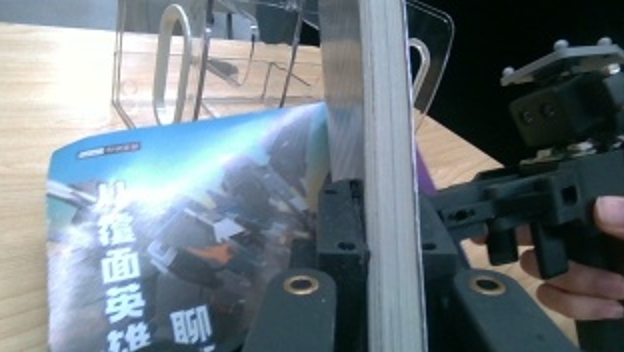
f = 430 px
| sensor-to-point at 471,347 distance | 6 centimetres |
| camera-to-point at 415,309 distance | 7 centimetres |
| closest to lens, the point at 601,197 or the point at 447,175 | the point at 601,197 |
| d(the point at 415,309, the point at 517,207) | 15 centimetres |
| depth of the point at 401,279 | 7 centimetres |
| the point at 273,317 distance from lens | 6 centimetres |
